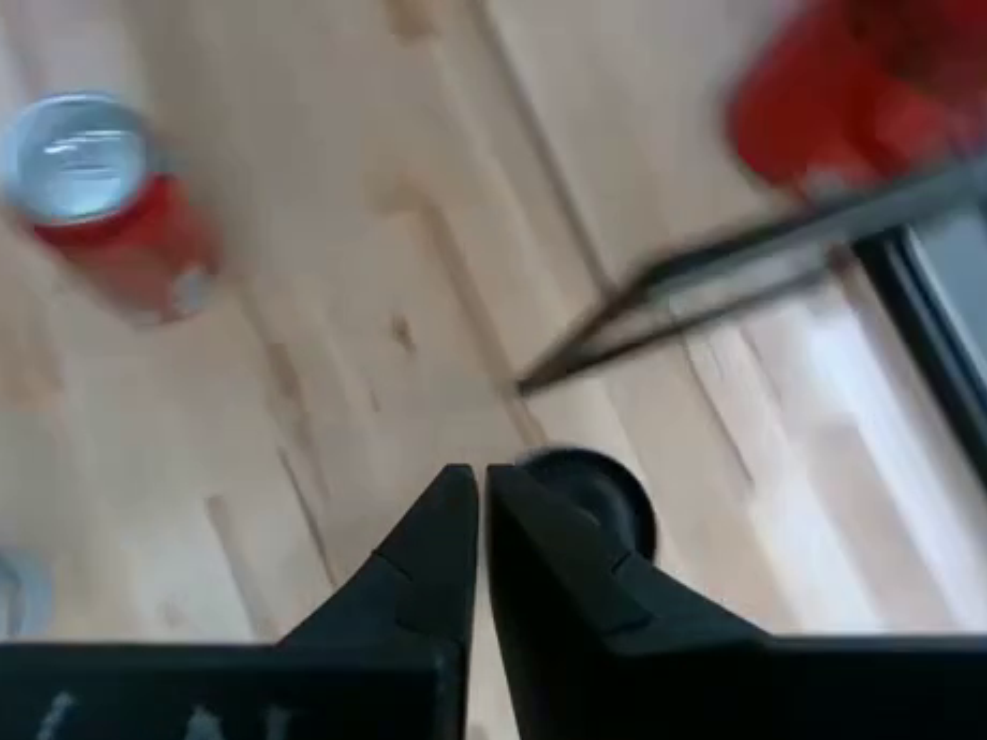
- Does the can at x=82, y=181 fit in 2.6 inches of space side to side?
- Yes.
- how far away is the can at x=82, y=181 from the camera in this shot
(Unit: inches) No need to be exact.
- 10 inches.
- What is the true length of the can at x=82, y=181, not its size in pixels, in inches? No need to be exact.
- 4 inches.
